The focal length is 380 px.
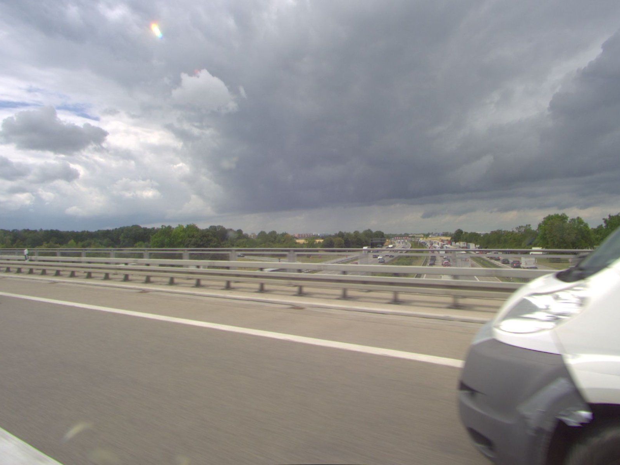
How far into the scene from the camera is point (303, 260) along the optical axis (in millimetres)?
11243

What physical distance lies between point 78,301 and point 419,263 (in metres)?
8.73

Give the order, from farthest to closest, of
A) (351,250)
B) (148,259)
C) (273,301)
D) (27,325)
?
(148,259)
(351,250)
(273,301)
(27,325)

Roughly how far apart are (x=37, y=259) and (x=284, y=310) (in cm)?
1867

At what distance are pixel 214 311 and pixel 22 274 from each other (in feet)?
47.2

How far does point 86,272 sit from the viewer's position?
1726 centimetres

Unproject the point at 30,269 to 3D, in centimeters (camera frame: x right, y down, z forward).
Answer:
(-1360, 177, 1888)

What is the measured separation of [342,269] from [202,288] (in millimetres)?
4769

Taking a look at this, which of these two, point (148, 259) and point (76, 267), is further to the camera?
point (76, 267)

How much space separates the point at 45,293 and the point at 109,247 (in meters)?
5.53

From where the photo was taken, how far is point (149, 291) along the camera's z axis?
39.0 ft

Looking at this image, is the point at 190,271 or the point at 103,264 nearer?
the point at 190,271

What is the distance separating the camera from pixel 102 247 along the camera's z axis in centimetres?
1727

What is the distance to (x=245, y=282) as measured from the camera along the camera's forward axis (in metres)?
12.5

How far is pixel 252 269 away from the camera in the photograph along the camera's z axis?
1234 cm

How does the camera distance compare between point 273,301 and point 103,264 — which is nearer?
point 273,301

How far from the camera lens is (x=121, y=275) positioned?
1591 cm

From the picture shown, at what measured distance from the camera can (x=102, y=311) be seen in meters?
8.47

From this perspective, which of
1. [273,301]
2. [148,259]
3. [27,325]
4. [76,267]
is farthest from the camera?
[76,267]

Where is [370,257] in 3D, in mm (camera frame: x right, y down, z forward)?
(1610, 642, 10074)

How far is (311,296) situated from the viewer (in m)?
9.88

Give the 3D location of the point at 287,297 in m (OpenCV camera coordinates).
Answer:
(-0.56, 1.61, 9.79)

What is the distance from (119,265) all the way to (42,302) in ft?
14.9
